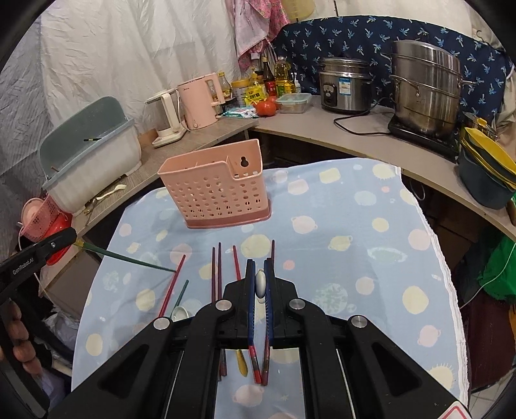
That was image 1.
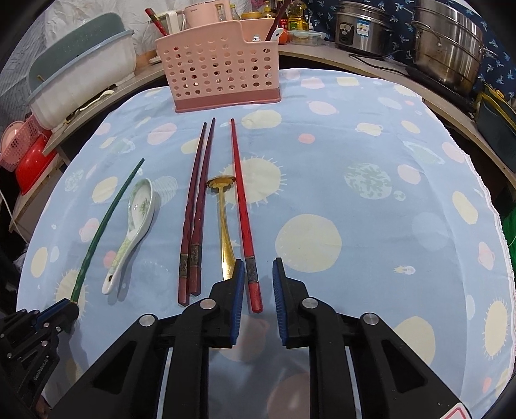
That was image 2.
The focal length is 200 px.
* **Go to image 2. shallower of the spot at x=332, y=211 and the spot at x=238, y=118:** The spot at x=332, y=211
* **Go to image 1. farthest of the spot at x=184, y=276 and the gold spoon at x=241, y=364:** The spot at x=184, y=276
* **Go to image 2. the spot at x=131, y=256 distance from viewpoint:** 0.15 m
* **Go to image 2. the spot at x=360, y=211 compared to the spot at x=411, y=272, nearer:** The spot at x=411, y=272
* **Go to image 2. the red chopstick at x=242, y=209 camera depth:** 0.17 m
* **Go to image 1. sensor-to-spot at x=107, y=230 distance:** 0.53 m
